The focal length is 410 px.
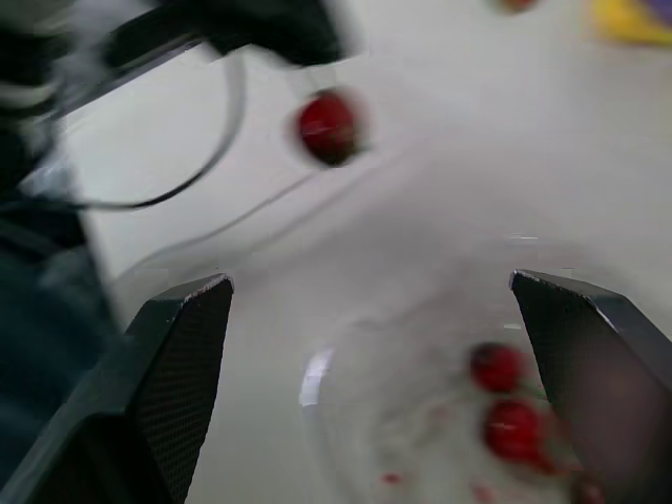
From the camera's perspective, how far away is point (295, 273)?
1.045 feet

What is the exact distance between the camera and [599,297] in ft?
0.240

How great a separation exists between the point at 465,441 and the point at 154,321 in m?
0.197

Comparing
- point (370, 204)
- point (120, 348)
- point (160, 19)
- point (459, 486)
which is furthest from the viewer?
point (370, 204)

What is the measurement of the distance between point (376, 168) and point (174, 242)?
7.62 inches

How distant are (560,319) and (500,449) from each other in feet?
0.476

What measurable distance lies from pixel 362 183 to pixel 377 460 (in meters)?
0.222

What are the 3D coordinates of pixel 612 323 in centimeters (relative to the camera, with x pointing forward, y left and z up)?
(6.7, -4.5, -1.2)

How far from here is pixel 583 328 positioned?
0.239ft

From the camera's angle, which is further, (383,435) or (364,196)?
(364,196)

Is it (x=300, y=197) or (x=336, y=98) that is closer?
(x=336, y=98)

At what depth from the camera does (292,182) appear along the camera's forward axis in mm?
382

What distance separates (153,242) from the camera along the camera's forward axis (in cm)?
37.9

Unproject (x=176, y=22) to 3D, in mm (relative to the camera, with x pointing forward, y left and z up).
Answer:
(168, 67, 94)

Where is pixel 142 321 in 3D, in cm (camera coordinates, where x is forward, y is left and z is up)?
(7.0, 3.4, -1.2)

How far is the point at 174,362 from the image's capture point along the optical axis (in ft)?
0.215

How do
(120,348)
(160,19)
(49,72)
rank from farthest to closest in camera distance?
1. (49,72)
2. (160,19)
3. (120,348)

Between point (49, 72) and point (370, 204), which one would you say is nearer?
point (49, 72)

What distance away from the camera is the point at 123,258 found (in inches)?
14.84

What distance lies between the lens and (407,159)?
365 millimetres

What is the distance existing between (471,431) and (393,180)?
0.688 ft

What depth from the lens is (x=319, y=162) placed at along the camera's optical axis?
17.4 cm
